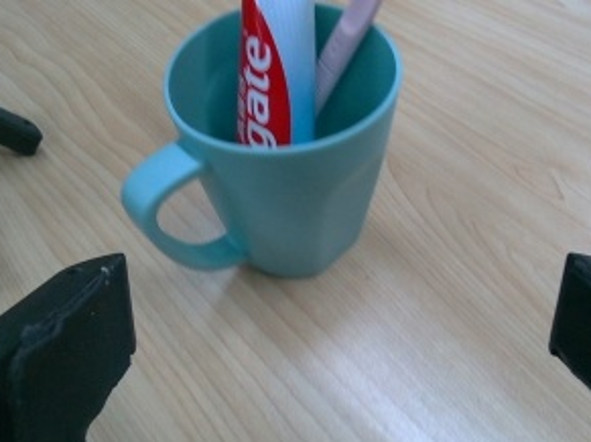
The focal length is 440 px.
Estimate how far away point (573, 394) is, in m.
0.19
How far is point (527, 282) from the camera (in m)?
0.22
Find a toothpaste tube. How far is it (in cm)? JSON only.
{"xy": [277, 39], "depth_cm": 15.1}
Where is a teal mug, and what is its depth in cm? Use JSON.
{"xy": [289, 193], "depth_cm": 15.7}
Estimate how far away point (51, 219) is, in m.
0.26
